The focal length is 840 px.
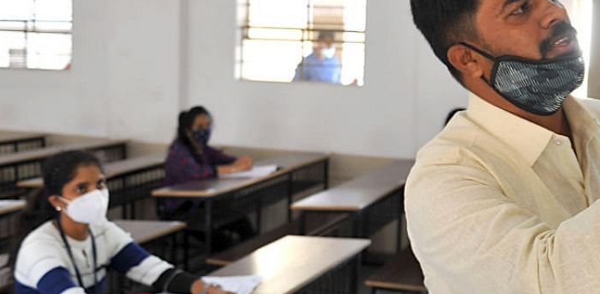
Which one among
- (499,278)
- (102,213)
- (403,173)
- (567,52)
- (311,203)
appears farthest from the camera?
(403,173)

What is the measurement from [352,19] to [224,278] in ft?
11.9

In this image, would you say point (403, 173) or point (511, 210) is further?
point (403, 173)

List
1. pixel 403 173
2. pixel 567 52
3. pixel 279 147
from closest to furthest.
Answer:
pixel 567 52 → pixel 403 173 → pixel 279 147

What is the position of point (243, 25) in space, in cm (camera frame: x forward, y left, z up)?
(641, 43, 93)

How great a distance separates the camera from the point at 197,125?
17.2ft

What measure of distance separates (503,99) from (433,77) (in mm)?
4917

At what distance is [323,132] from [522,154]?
5.36 metres

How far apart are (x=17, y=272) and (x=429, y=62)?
380cm

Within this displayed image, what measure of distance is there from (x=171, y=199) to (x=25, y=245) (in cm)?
244

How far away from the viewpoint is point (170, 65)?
6.51 meters

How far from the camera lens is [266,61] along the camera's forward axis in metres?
6.41

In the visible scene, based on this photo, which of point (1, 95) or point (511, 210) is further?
point (1, 95)

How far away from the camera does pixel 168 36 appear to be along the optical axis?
6493 millimetres

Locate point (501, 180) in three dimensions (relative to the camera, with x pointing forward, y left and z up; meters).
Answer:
(0.85, -0.21, -0.03)

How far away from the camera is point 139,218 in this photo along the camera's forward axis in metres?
6.47

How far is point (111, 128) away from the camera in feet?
22.4

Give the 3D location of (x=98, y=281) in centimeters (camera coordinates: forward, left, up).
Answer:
(273, 64, -43)

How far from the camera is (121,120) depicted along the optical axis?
677cm

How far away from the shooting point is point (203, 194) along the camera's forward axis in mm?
4419

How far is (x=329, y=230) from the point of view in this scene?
403cm

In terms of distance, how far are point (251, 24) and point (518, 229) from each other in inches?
229

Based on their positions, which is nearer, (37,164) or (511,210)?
(511,210)
